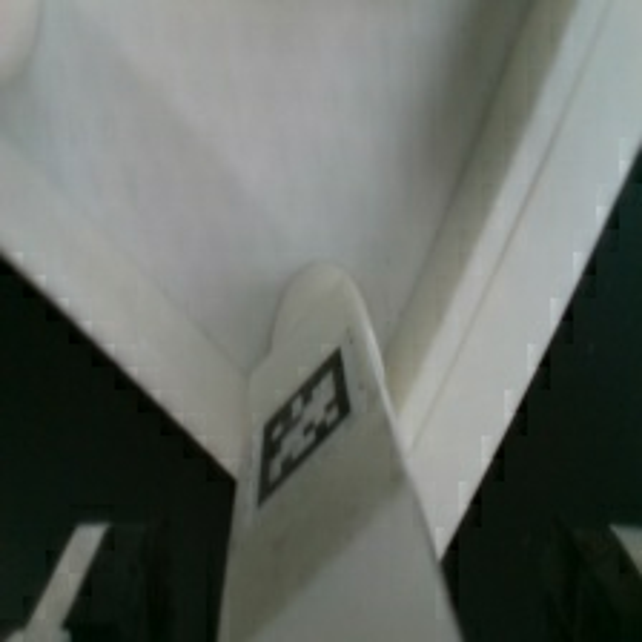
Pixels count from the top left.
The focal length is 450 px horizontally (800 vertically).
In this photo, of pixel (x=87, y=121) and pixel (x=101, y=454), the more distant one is pixel (x=101, y=454).
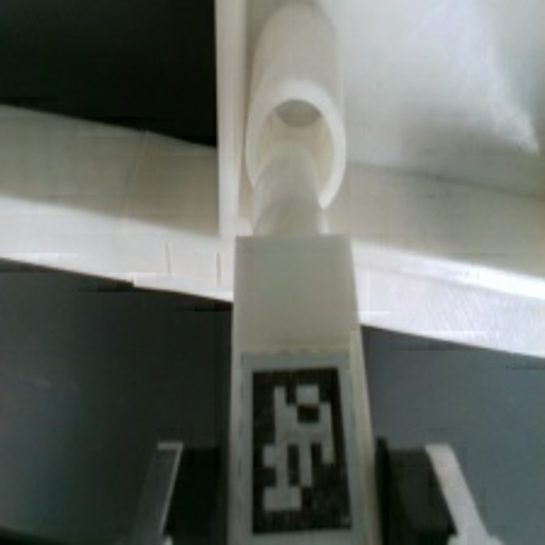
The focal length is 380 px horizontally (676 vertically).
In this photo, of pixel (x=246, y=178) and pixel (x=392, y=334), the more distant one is pixel (x=392, y=334).
